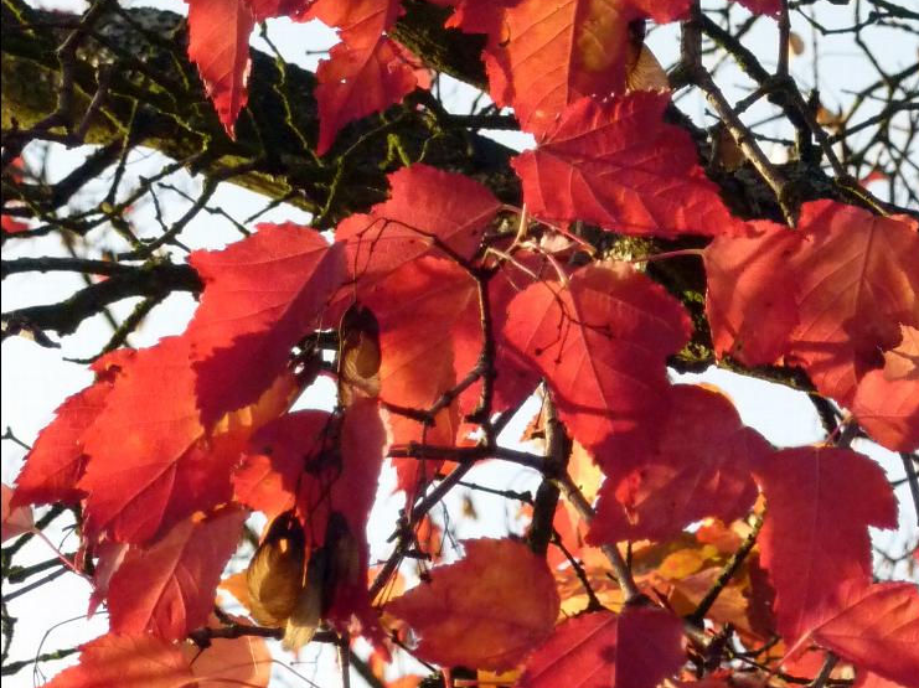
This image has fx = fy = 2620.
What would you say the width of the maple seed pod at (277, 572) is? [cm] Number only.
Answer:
1.2
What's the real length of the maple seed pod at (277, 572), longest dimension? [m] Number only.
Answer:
0.024
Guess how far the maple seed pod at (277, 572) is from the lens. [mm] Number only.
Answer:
551
